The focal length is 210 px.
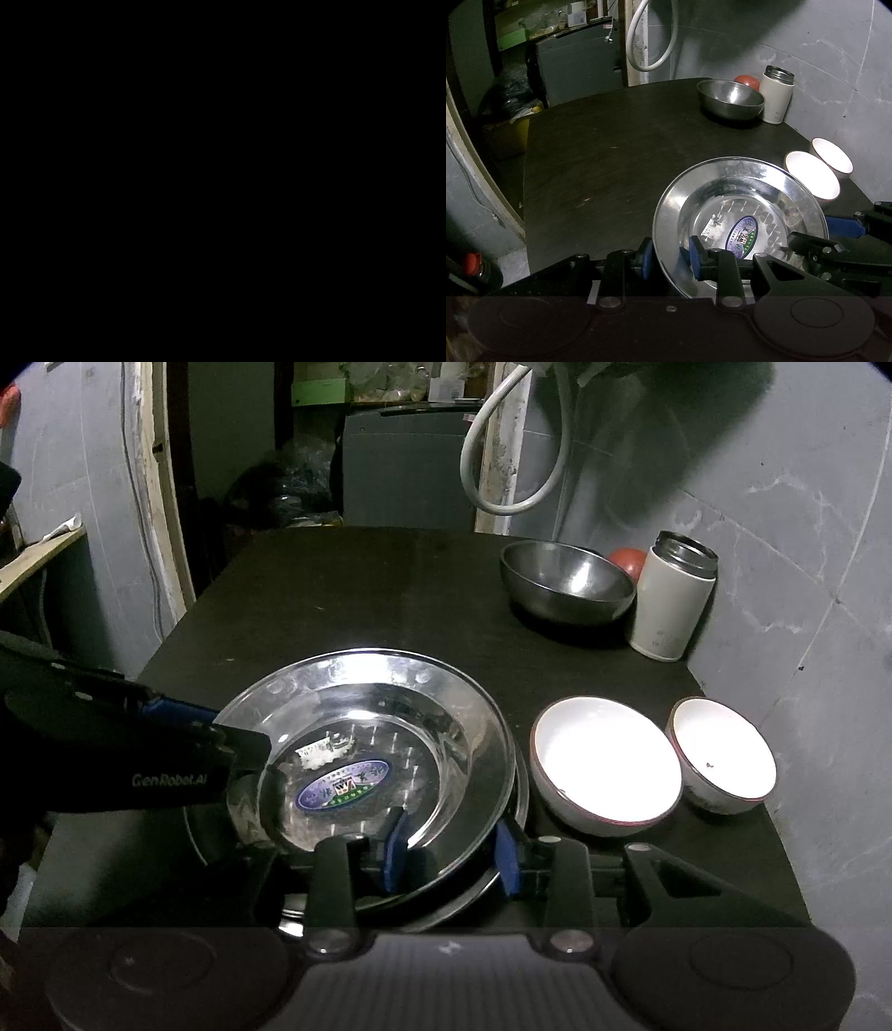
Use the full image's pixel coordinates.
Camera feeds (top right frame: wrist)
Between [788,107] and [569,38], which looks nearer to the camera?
[788,107]

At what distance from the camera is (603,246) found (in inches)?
7.54

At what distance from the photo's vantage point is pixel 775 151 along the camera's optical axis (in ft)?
1.01

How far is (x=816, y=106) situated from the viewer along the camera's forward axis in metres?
0.31

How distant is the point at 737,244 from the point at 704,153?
15.3 cm

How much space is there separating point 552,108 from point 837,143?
1.947 feet

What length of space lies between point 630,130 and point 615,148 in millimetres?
50

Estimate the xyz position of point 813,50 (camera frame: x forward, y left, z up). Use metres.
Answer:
(0.253, -0.261, 0.257)

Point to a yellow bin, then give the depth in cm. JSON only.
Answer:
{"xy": [515, 131], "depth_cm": 121.2}

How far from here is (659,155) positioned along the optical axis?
11.25 inches

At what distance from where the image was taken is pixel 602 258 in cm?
18.4

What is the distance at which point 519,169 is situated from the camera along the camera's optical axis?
127.5cm

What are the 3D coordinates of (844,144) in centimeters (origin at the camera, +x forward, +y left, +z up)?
(28.1, -31.7, 8.3)

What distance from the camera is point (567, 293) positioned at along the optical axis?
0.200ft

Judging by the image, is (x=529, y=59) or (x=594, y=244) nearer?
(x=594, y=244)

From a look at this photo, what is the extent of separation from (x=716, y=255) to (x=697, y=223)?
0.09 m

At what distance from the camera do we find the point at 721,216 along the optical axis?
196 mm

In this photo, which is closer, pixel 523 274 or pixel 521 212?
pixel 523 274
